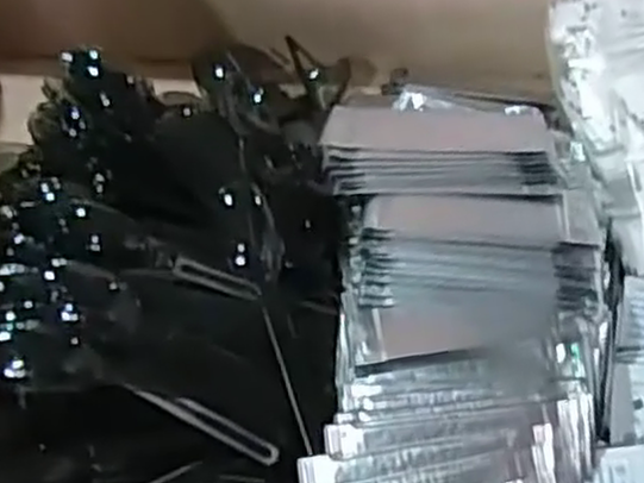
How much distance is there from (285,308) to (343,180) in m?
0.08

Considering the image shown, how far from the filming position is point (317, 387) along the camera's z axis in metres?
0.46

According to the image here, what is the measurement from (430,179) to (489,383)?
0.11 m

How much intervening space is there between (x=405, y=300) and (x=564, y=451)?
0.11m

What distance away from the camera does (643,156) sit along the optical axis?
481 millimetres

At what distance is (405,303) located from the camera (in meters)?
0.46

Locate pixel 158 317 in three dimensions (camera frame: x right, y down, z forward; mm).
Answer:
(-77, 37, 453)

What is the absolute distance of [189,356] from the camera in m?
0.45

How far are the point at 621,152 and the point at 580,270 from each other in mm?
83

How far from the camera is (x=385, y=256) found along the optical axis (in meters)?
0.47

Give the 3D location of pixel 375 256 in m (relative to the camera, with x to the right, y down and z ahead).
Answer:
(0.028, 0.008, 0.464)

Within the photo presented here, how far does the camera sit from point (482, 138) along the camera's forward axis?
49.9 cm

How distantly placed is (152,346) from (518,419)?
0.18 metres

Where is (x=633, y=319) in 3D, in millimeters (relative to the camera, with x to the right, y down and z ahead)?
(170, 43, 475)

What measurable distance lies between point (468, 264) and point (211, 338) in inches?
5.27

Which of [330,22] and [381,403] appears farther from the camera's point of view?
[330,22]

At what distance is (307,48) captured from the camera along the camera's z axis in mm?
675

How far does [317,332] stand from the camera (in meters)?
0.46

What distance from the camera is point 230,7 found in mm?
656
